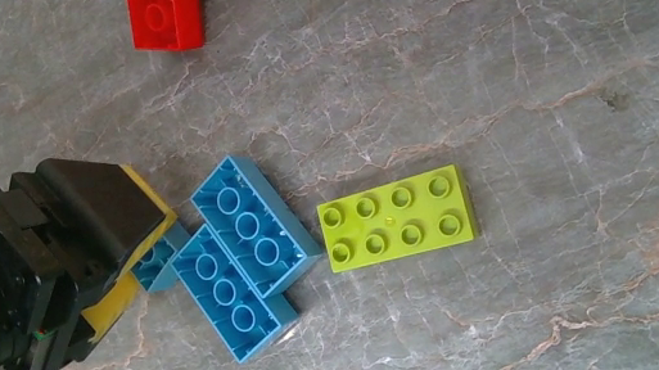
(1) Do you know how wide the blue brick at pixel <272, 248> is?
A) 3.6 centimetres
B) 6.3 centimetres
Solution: A
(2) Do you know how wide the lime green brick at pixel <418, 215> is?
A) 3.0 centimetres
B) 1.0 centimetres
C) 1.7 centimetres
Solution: A
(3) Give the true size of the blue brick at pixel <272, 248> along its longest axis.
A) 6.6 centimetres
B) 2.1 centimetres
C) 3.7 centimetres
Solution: A
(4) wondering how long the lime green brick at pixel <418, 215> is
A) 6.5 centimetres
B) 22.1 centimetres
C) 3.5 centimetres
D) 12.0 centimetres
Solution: A
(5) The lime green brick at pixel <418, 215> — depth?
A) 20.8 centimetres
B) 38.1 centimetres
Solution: A
